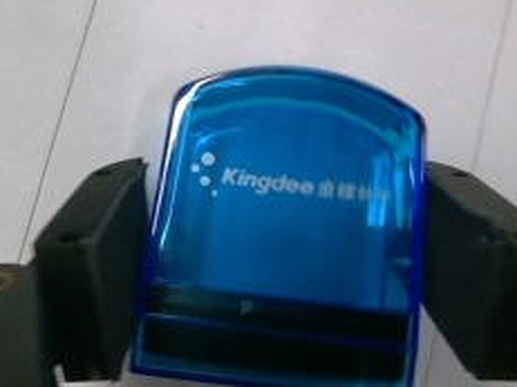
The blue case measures 5 cm across.
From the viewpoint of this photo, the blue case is 9 cm away.
